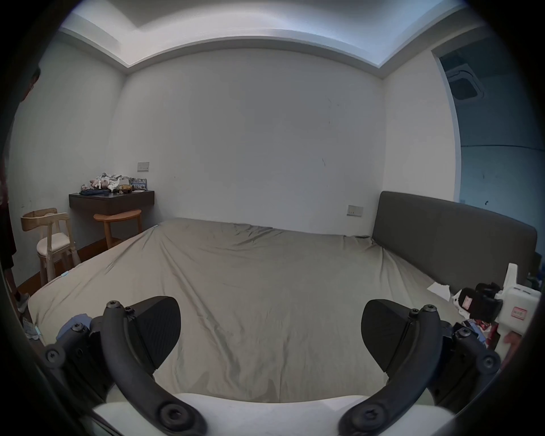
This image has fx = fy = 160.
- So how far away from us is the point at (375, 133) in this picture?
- 50.4 in.
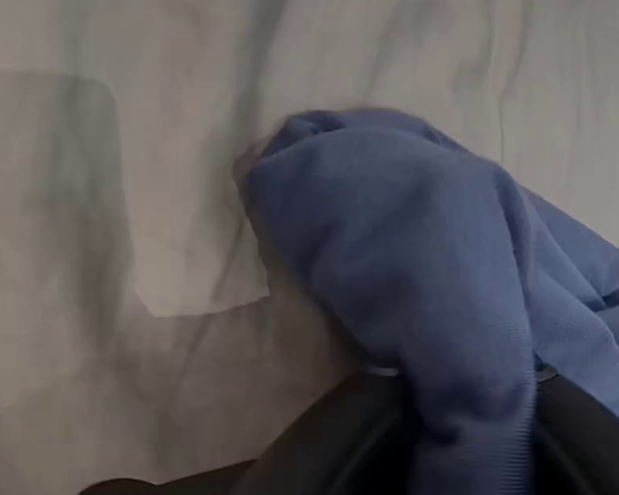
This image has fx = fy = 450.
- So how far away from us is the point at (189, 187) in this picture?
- 3.9 in.
